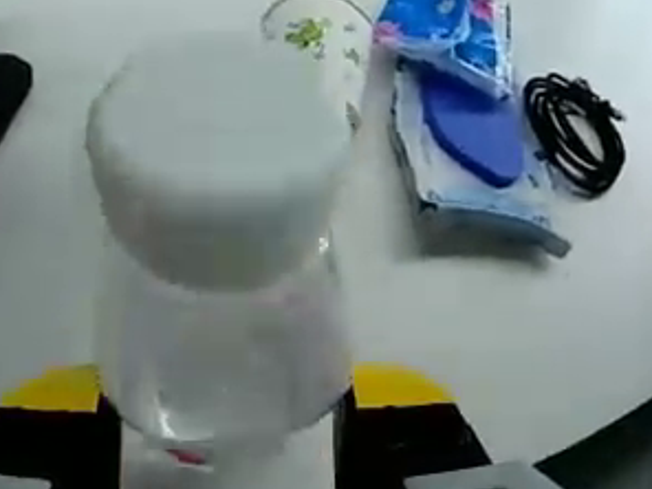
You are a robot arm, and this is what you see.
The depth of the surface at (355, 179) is 272 millimetres.
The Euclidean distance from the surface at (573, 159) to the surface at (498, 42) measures 110 millimetres.
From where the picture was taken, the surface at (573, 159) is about 305 millimetres away.
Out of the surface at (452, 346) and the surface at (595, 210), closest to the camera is the surface at (452, 346).
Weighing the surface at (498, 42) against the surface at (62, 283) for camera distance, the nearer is the surface at (62, 283).
